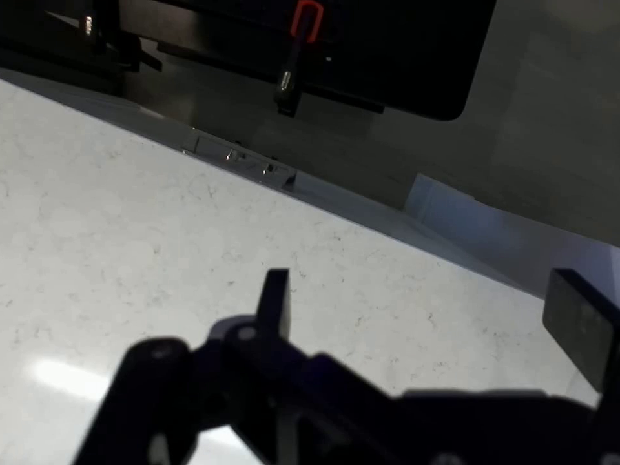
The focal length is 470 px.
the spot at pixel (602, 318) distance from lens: 12.4 cm
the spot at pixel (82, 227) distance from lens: 45.0 cm
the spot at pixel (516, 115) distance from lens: 140.4 cm
